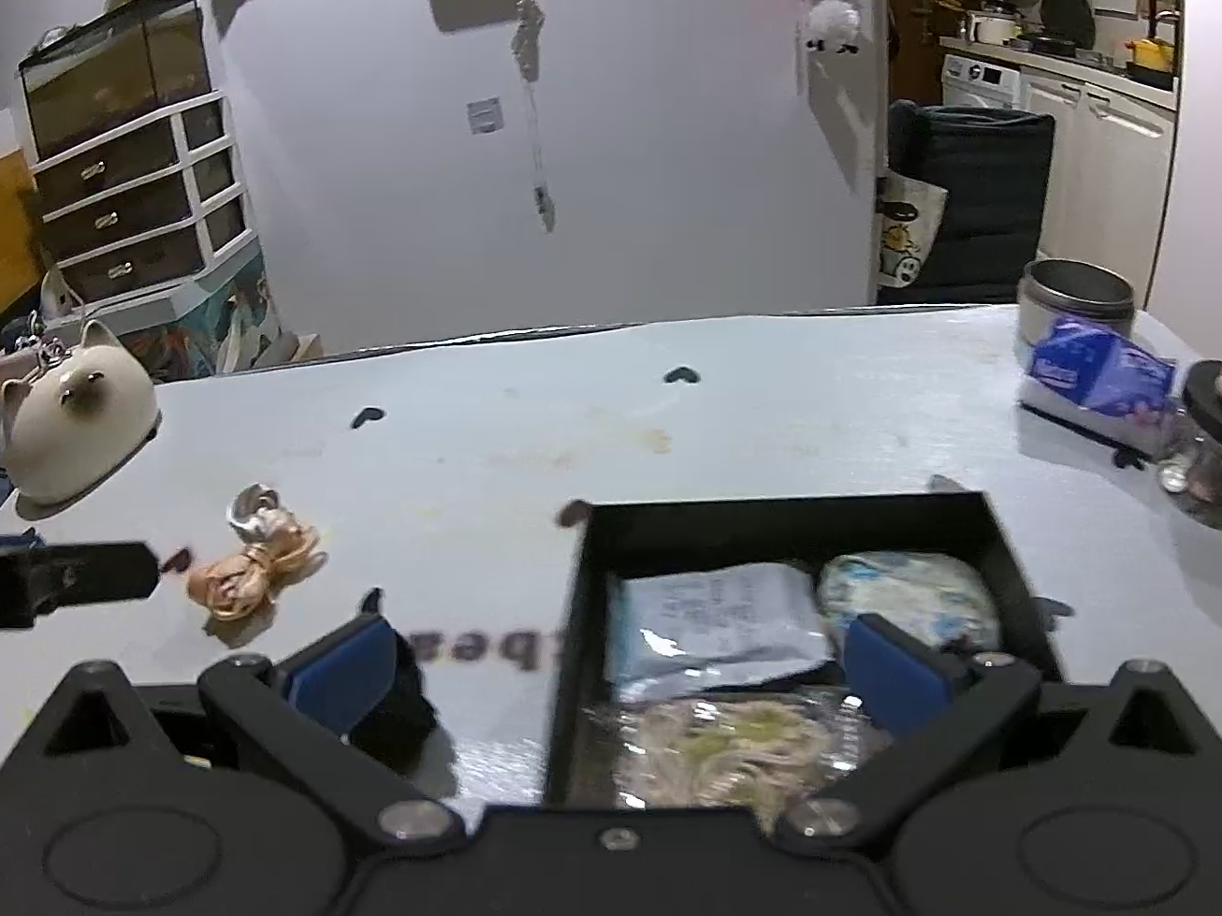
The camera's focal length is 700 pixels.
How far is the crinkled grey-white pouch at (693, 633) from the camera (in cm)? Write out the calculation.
Actual size ~ 9.8 cm
Endpoints: (609, 643), (821, 618)
Size in pixels = sqrt((821 - 609)**2 + (643 - 618)**2) = 213 px
Depth = focal length * actual size / size in pixels = 700 * 9.8 / 213 = 32.2 cm
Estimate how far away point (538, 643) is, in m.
0.349
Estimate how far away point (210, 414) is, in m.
0.577
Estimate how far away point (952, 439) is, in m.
0.455
